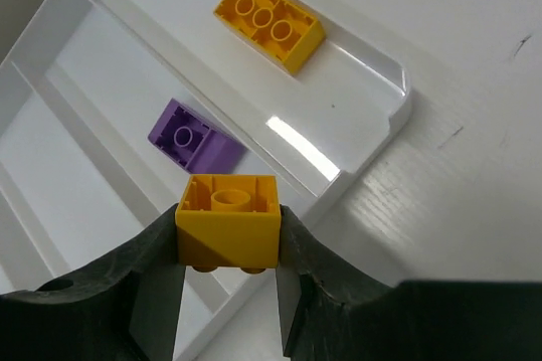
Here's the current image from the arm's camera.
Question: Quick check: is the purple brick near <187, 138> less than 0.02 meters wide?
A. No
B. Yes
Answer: A.

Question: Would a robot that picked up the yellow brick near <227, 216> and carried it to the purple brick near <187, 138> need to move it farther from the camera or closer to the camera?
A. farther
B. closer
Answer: A.

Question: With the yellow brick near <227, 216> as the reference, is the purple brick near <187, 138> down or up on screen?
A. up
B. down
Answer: A.

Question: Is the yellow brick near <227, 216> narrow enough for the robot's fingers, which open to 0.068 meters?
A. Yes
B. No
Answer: A.

